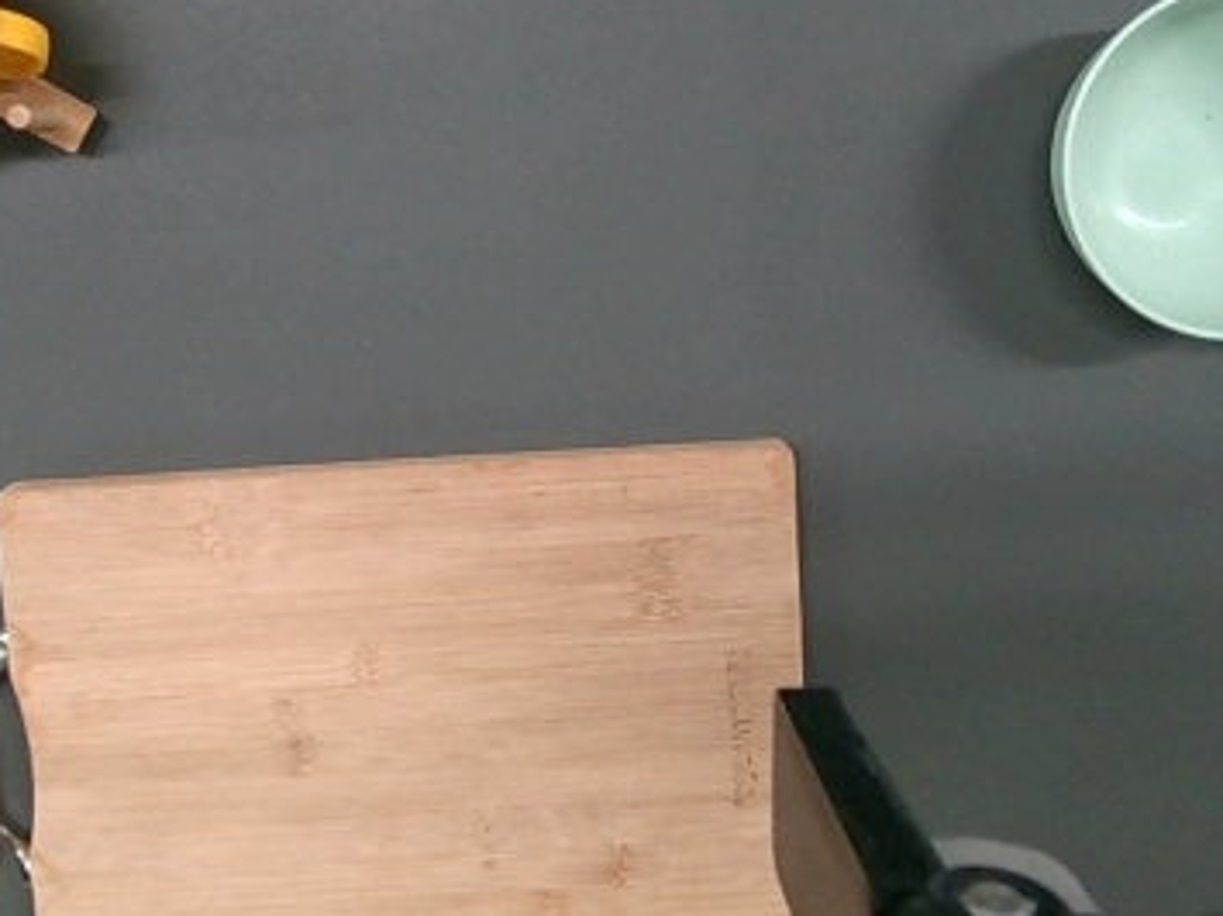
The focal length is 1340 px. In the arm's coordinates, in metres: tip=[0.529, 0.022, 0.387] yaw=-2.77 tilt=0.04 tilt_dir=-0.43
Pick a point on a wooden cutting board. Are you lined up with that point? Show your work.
Wooden cutting board: pixel (391, 728)
Spot straight below the gripper: (474, 366)
Gap right in the image ~ -0.038 m
Gap up in the image ~ -0.150 m
Image right, in the arm's axes = (cos(yaw), sin(yaw)) = (cos(-2.77), sin(-2.77)) = (-0.932, -0.363)
Image up, in the arm's axes = (-sin(yaw), cos(yaw)) = (0.363, -0.932)
Move = gap right * image right + gap up * image up = -0.038 * (-0.932, -0.363) + (-0.150) * (0.363, -0.932) = (-0.019, 0.154) m
New position = tip + move = (0.529, 0.022) + (-0.019, 0.154) = (0.510, 0.176) m
Distance to move = sqrt((-0.019)**2 + 0.154**2) = 0.155 m
Lined up (within 0.02 m)? 0.155 >= 0.02, so no
